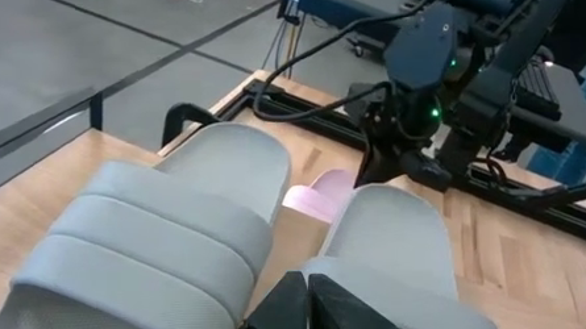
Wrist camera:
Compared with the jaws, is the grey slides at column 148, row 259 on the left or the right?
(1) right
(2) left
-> 2
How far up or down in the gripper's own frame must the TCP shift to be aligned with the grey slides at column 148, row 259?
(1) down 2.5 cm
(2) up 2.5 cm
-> 1
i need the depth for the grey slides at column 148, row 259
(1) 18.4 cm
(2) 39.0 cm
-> 1
